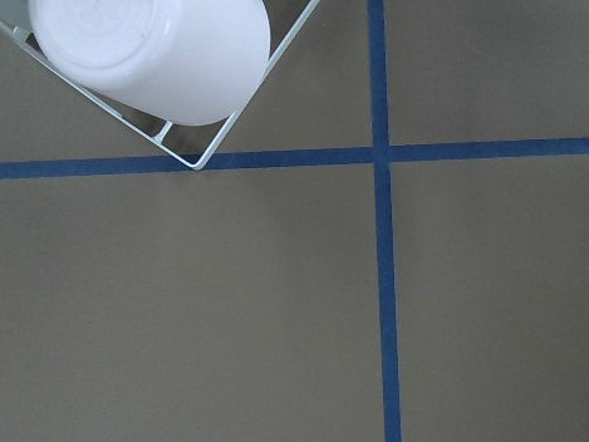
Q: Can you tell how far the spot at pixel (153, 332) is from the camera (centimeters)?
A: 35.1 cm.
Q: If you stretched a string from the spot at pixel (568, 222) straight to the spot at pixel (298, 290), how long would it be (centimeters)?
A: 16.7 cm.
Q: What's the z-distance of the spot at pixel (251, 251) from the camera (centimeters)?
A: 35.2 cm.
